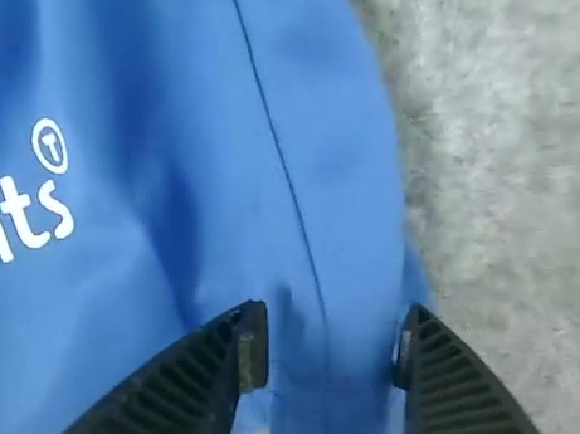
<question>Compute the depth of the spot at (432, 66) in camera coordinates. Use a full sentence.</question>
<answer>The distance between the lens and the spot at (432, 66) is 15.9 cm.</answer>
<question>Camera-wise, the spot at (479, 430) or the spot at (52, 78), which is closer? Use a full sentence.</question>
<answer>Between the spot at (479, 430) and the spot at (52, 78), the one that comes first in depth is the spot at (479, 430).</answer>
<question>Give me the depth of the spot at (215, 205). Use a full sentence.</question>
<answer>The camera is separated from the spot at (215, 205) by 14.4 cm.</answer>
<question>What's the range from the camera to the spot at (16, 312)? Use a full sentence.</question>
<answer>From the lens, the spot at (16, 312) is about 13.9 cm away.</answer>
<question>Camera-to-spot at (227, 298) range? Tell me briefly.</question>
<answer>The depth at the spot at (227, 298) is 14.9 cm.</answer>
